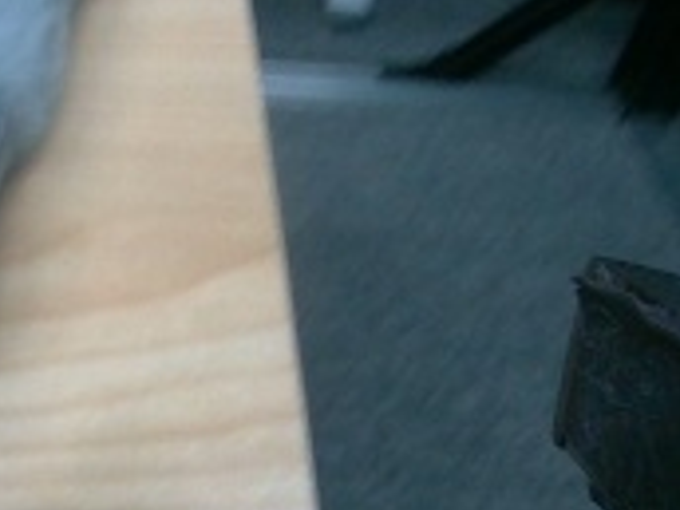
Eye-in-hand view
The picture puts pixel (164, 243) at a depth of 17.4 cm.
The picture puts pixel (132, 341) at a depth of 15.5 cm.
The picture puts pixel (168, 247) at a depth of 17.3 cm.
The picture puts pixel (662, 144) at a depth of 139.0 cm.
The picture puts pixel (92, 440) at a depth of 13.8 cm.
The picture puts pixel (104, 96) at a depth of 20.6 cm.
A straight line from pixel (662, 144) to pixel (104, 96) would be 129.5 cm long.
